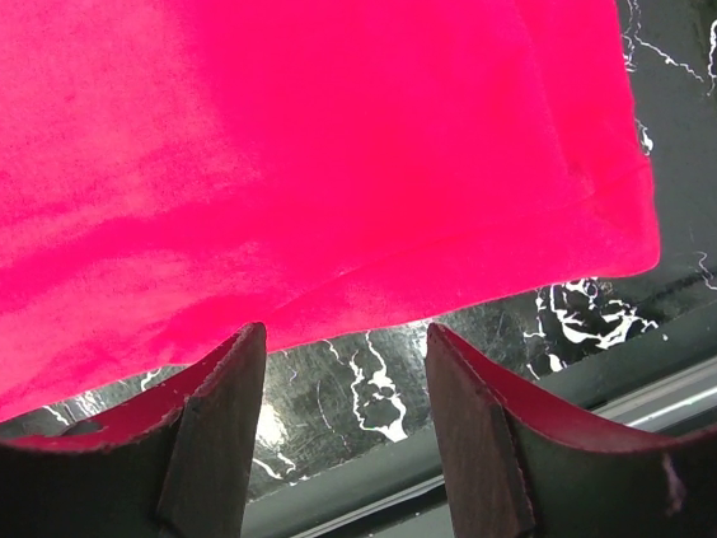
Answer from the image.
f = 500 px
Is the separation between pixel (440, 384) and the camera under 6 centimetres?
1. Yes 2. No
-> 2. No
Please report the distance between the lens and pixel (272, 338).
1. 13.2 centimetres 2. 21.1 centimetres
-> 2. 21.1 centimetres
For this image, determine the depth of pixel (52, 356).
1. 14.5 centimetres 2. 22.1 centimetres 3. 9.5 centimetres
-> 2. 22.1 centimetres
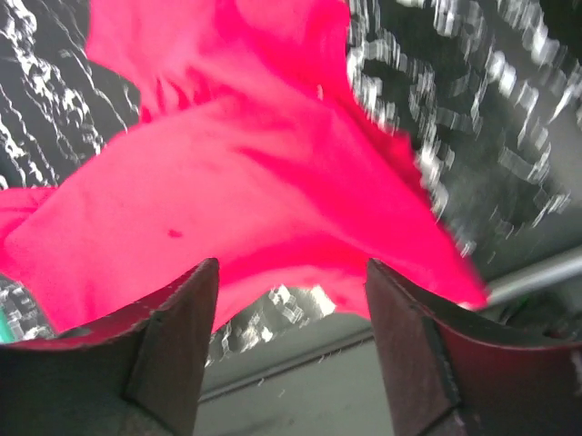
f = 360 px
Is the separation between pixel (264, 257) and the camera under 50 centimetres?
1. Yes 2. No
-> 1. Yes
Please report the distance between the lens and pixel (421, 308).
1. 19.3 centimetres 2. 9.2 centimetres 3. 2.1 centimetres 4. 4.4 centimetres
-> 2. 9.2 centimetres
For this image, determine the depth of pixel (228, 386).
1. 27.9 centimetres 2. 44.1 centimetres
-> 2. 44.1 centimetres
